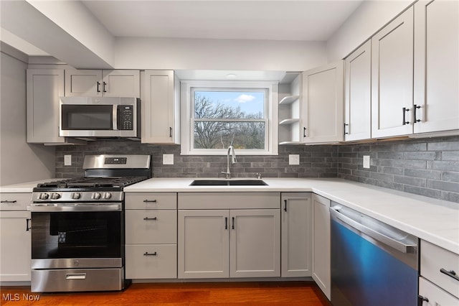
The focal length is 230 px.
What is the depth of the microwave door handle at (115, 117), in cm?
230.9
